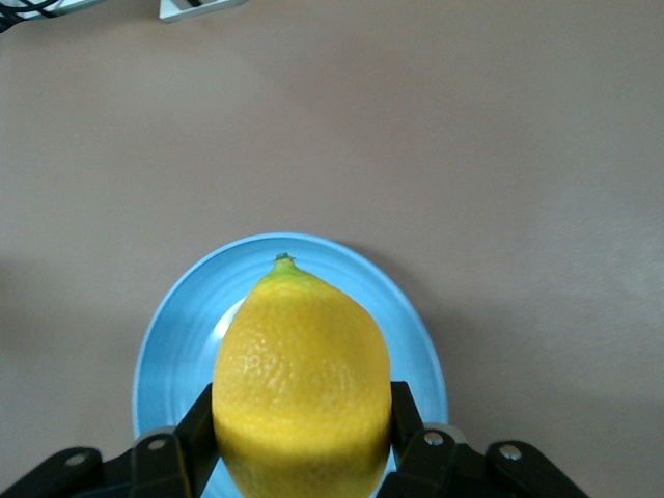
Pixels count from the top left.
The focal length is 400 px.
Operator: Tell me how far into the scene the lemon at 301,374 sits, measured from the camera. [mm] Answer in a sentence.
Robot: The lemon at 301,374 appears at a camera distance of 115 millimetres.
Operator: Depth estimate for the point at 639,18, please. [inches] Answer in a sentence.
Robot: The camera sees the point at 639,18 at a depth of 8.4 inches.
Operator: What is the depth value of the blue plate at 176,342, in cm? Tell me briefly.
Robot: The blue plate at 176,342 sits 26.8 centimetres from the camera.
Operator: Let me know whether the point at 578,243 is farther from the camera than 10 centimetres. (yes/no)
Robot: Yes
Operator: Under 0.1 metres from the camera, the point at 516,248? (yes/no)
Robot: No
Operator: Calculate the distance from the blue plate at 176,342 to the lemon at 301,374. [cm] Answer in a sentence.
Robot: A straight line from the blue plate at 176,342 to the lemon at 301,374 would be 18.2 centimetres long.
